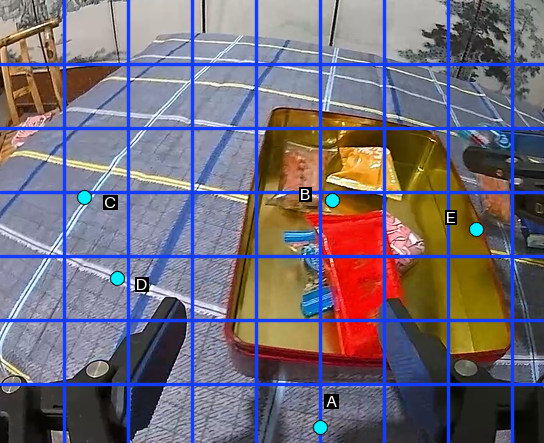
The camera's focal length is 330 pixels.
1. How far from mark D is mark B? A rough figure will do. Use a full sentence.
The distance of mark B from mark D is about 19 centimeters.
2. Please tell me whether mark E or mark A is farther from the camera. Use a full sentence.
Comparing mark A and mark E, the more distant object is mark E.
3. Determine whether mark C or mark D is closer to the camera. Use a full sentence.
Depth-wise, of mark C and mark D, the nearer is mark D.
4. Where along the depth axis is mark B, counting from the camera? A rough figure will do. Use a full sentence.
From the lens, mark B is about 29 centimeters away.
